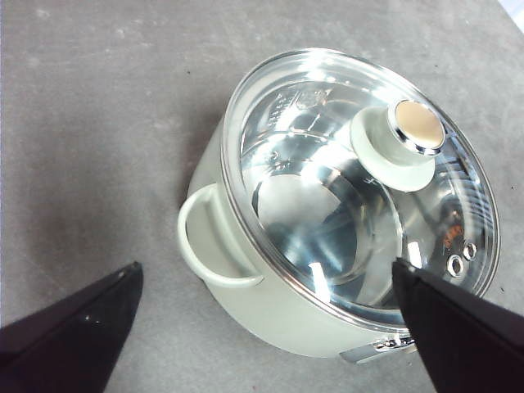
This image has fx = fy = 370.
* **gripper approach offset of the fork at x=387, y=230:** not in the image
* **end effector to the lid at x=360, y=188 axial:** 277 millimetres
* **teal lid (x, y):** not visible
